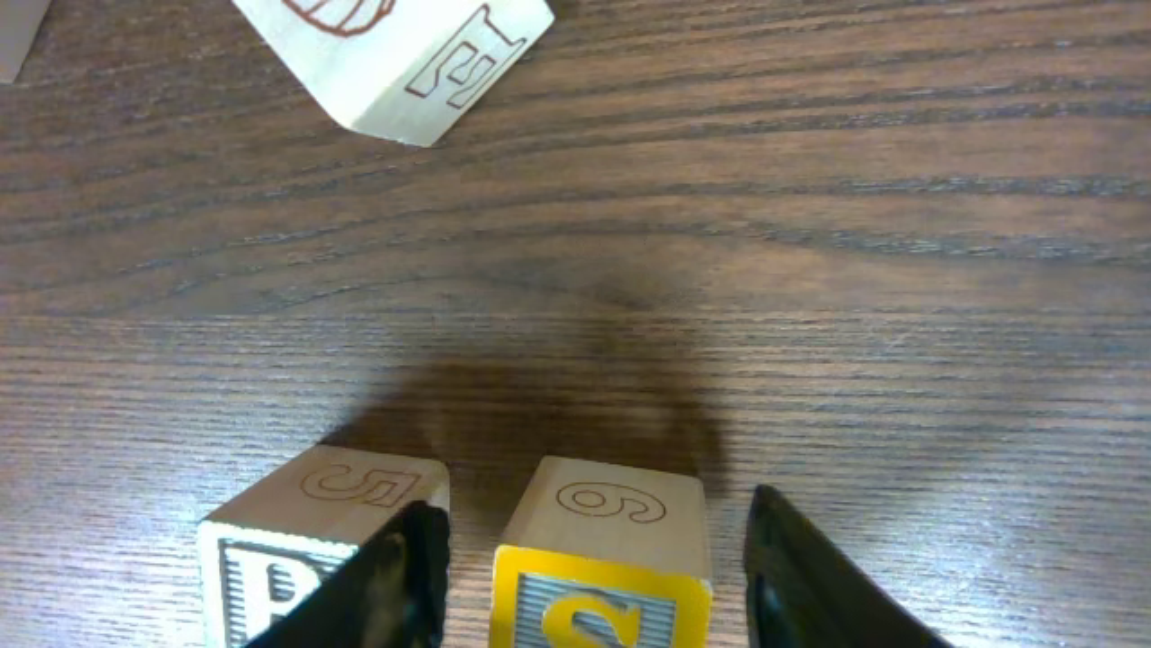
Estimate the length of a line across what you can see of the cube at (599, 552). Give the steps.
Real size ≈ 3.0 cm
Edge pixels: (497, 552), (707, 552)
Apparent size = 707 - 497 = 210 px
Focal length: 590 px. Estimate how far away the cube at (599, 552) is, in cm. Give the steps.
Distance = focal length · real size / apparent size = 590 · 3.0 / 210 = 8.4 cm
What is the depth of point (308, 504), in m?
0.10
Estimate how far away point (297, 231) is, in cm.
11.3
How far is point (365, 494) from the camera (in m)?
0.10
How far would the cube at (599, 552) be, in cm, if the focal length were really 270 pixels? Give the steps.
Distance = focal length · real size / apparent size = 270 · 3.0 / 210 = 3.9 cm
